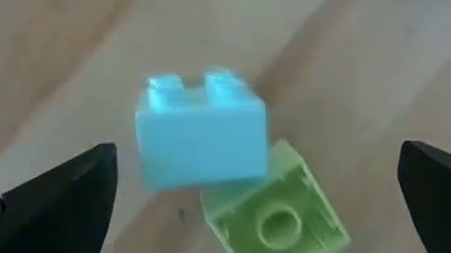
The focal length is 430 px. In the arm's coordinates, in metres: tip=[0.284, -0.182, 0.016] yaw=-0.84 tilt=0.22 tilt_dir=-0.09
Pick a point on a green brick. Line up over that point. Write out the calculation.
Green brick: at (269, 216)
Where the gripper would land: (262, 158)
Error right in the image: about 0.004 m
Error up in the image: about -0.020 m
Image right, in the arm's axes = (cos(yaw), sin(yaw)) = (cos(-0.84), sin(-0.84)) = (0.667, -0.745)
Image up, in the arm's axes = (-sin(yaw), cos(yaw)) = (0.745, 0.667)
Move = error right * image right + error up * image up = 0.004 * (0.667, -0.745) + (-0.020) * (0.745, 0.667) = (-0.012, -0.016) m
Target = tip + move = (0.284, -0.182) + (-0.012, -0.016) = (0.272, -0.198) m
Length of the move = sqrt((-0.012)^2 + (-0.016)^2) = 0.02000 m
Lined up already (within 0.02 m)? 0.02000 >= 0.02, so no
